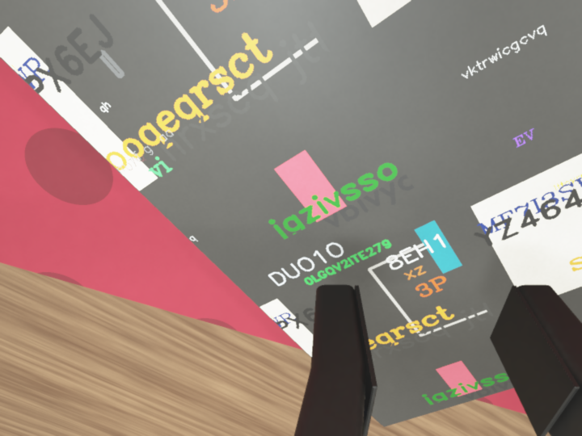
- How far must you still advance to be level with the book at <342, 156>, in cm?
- 2.3 cm
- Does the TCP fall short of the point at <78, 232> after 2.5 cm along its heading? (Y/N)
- Y
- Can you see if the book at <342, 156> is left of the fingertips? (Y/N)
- Y
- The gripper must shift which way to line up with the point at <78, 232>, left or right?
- Left
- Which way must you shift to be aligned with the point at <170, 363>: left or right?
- Left
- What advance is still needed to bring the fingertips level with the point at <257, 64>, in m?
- 0.024 m
